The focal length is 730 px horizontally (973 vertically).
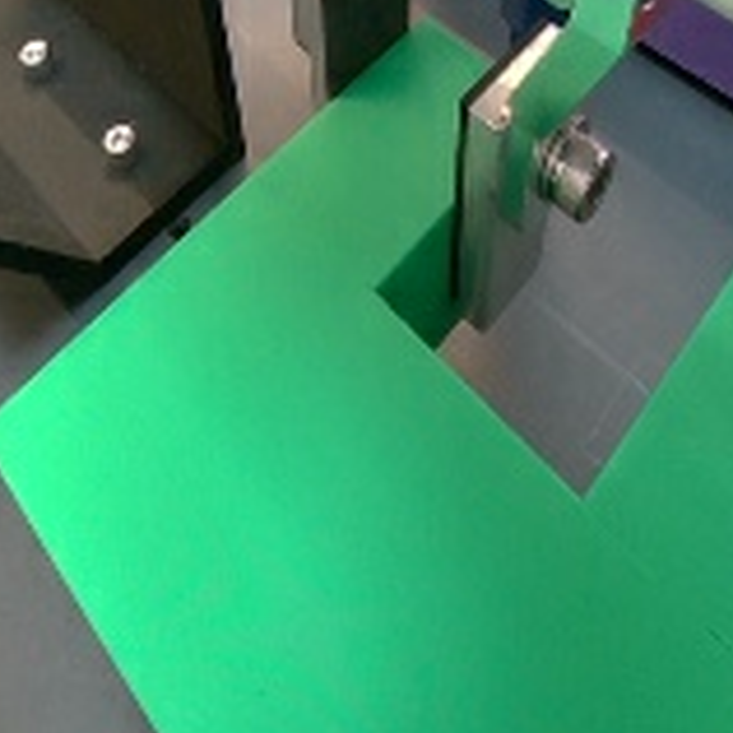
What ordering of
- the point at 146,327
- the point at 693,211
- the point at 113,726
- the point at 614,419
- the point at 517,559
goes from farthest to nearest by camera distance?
1. the point at 693,211
2. the point at 614,419
3. the point at 113,726
4. the point at 146,327
5. the point at 517,559

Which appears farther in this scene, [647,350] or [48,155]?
[48,155]

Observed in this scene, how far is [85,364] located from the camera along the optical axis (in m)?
0.125

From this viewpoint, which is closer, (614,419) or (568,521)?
(568,521)

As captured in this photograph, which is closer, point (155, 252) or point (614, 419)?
point (614, 419)

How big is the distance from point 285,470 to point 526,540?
38 millimetres

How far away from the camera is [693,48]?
24.0cm

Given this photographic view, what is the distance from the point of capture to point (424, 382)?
11.7cm

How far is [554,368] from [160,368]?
0.381 feet

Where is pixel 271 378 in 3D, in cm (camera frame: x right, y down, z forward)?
(-1.6, 0.1, 12.1)

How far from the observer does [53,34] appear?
26.4 centimetres

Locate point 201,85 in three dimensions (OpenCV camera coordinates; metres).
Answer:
(-0.051, -0.065, 0.225)

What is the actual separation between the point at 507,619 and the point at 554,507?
0.015 metres

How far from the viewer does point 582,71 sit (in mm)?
117

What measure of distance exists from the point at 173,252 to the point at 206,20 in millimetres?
92

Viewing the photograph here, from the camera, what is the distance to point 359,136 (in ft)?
0.471

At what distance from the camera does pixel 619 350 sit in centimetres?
20.2

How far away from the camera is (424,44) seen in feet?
0.503

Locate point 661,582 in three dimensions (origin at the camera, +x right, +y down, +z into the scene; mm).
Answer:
(42, 23, 102)

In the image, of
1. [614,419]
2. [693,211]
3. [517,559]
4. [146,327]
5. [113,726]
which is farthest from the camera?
[693,211]

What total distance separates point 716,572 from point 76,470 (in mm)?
98

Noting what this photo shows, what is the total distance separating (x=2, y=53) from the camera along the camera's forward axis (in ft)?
0.854

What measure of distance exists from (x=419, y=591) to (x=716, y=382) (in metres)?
0.055
